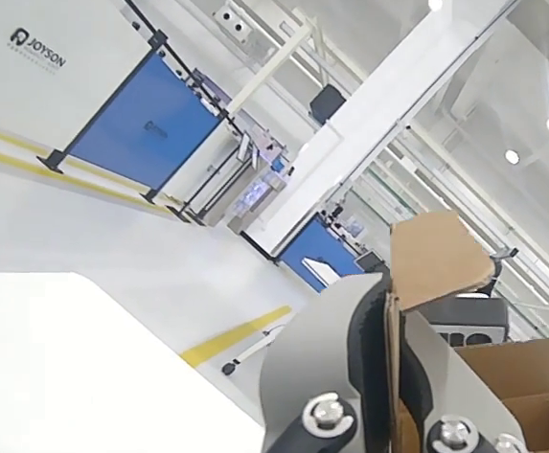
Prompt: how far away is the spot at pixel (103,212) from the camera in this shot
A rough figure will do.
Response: Estimated at 3.46 meters.

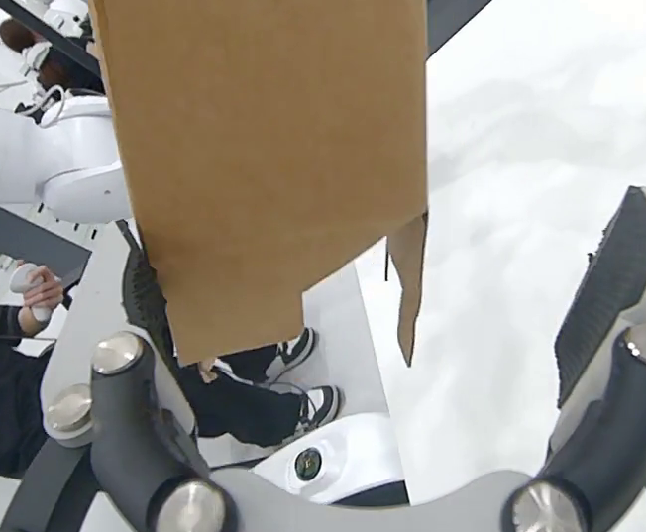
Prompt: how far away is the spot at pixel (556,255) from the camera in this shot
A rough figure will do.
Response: Estimated at 0.34 meters.

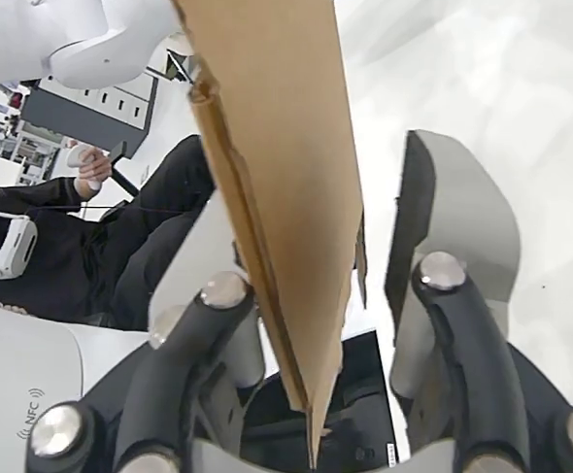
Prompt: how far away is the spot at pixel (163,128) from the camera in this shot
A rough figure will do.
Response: Estimated at 2.83 meters.

